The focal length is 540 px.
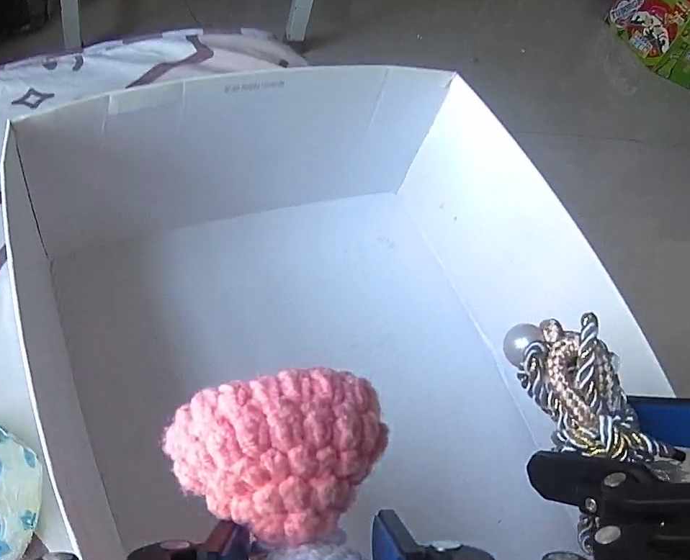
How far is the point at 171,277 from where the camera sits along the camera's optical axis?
0.318 meters

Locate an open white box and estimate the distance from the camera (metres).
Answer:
(198, 118), 0.274 metres

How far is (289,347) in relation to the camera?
31.2 centimetres

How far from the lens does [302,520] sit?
116mm

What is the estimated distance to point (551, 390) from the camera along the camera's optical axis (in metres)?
0.178

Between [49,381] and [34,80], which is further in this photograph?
[34,80]

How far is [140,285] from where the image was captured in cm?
30.9

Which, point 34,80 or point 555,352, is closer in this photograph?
point 555,352

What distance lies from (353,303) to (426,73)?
156 mm

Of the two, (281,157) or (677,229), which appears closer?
(281,157)

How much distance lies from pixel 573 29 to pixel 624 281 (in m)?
0.934

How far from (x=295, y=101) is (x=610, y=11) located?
166.5 centimetres

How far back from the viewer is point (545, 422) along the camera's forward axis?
0.315 meters

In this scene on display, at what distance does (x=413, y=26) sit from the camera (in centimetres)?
97.4

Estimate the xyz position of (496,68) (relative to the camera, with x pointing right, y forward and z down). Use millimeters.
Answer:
(292, 964, -422)

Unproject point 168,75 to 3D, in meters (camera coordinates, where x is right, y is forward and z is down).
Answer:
(-0.150, 0.437, -0.188)

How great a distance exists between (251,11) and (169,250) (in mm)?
721

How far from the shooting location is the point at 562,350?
17.9 centimetres
